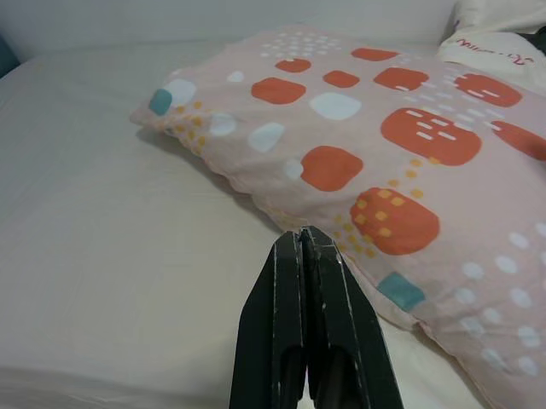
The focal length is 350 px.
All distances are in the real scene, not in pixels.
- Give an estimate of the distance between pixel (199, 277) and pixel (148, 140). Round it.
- 0.31 meters.
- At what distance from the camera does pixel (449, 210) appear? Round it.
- 0.29 meters.
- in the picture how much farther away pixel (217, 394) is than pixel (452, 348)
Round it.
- 0.07 meters.
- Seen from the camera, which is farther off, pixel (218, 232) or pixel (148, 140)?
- Pixel (148, 140).
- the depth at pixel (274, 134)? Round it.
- 0.40 meters.
